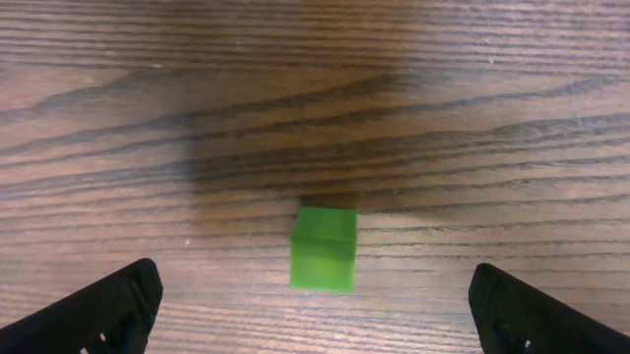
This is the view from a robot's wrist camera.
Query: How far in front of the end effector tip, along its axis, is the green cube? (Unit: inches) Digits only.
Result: 0.9
